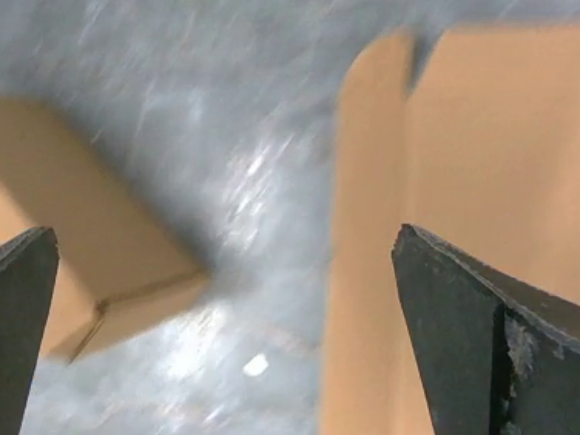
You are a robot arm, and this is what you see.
Query: If someone accidentally deleted half the image and the part of the box at (36, 184) vanished, which half went, right or left?
[1] left [2] right
Result: [1]
Query: If the photo were flipped horizontally, which side would the box at (36, 184) be on, left or right?
[1] left [2] right
Result: [2]
